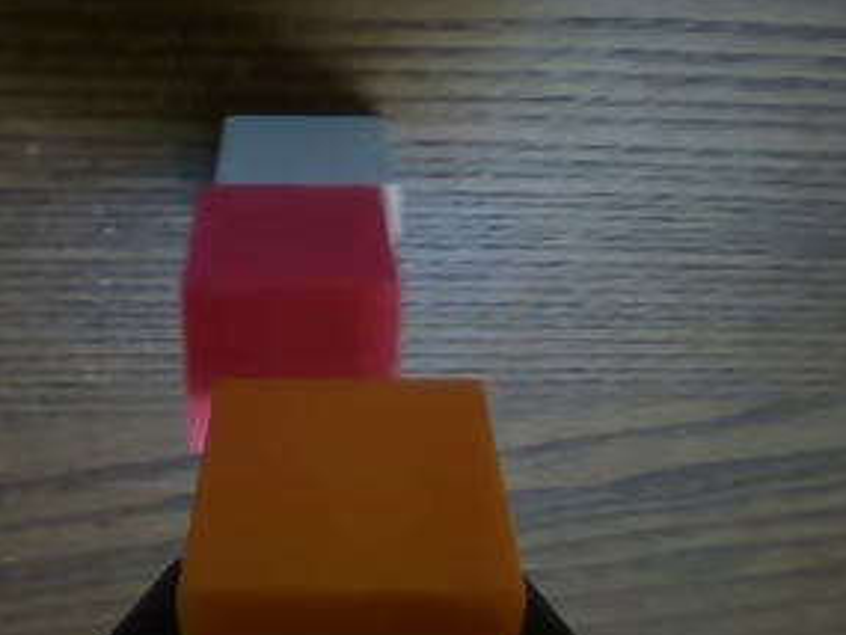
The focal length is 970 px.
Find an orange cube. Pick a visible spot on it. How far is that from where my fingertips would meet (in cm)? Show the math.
Where the fingertips would meet: at (334, 622), depth ~ 9.6 cm
Orange cube: at (348, 606), depth ~ 7.1 cm
Ahead = object depth - fingertip depth = 7.1 - 9.6 = -2.5 cm
Right of the fingertips ~ 0.1 cm
Down from the fingertips ~ -1.1 cm
Straight-line distance = sqrt(ahead**2 + right**2 + down**2) = sqrt((-2.5)**2 + 0.1**2 + (-1.1)**2) = 2.7 cm
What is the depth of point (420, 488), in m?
0.079
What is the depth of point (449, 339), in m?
0.177
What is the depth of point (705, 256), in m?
0.171
